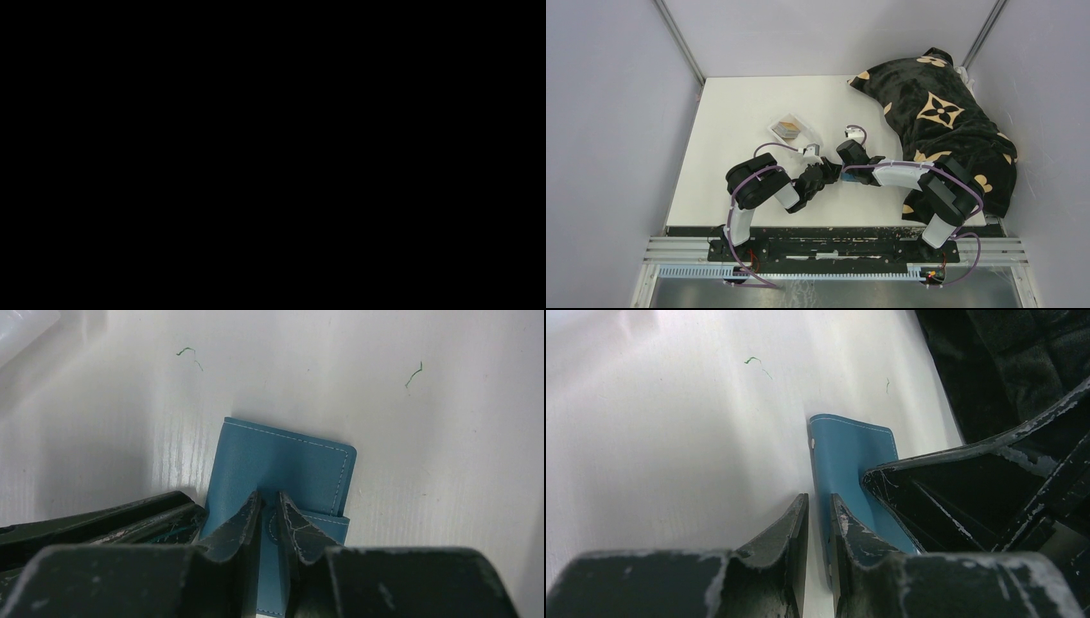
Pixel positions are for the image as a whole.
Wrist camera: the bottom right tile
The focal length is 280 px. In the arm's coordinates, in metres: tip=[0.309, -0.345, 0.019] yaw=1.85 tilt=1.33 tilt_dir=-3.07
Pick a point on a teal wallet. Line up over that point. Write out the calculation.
Teal wallet: pixel (854, 448)
Going straight down, the gripper lands at: (805, 503)
Error right in the image ≈ 0.026 m
Error up in the image ≈ 0.036 m
Image right, in the arm's axes = (cos(yaw), sin(yaw)) = (cos(1.85), sin(1.85)) = (-0.276, 0.961)
Image up, in the arm's axes = (-sin(yaw), cos(yaw)) = (-0.961, -0.276)
Move = error right × image right + error up × image up = 0.026 × (-0.276, 0.961) + 0.036 × (-0.961, -0.276) = (-0.042, 0.015) m
Target = tip + move = (0.309, -0.345) + (-0.042, 0.015) = (0.267, -0.330) m
Distance to move = √((-0.042)² + 0.015²) = 0.045 m
Lined up before moving (within 0.02 m)? 0.045 ≥ 0.02, so no
